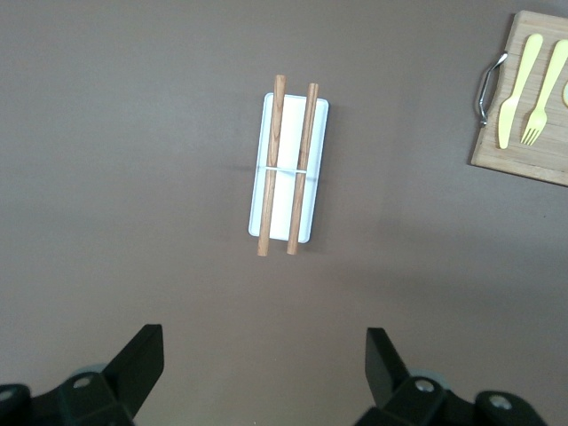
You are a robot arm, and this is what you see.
Distance of point <391, 188> from the lens in inches? Use a full sentence.
Answer:
Point <391, 188> has a depth from the camera of 22.8in.
How far back from the lens is point <477, 146> in inches? Use a full sentence.
Answer:
The z-distance from the camera to point <477, 146> is 22.0in.
What's the 3D distance point <164, 139> to point <391, 188> in inches? Use a full sentence.
Answer:
The segment joining point <164, 139> and point <391, 188> has a length of 15.6in.
Find the distance between point <320, 37> and the camera. [inches] Use a full sentence.
Answer:
Looking through the camera, point <320, 37> is about 21.8in away.
Tell me the distance between the camera and point <301, 21>. [inches] Use a full sentence.
Answer:
Measured from the camera, point <301, 21> is 21.7in away.
distance point <416, 192> and point <320, 37>
[inches] Use a full sentence.
Answer:
The Euclidean distance from point <416, 192> to point <320, 37> measures 11.8in.
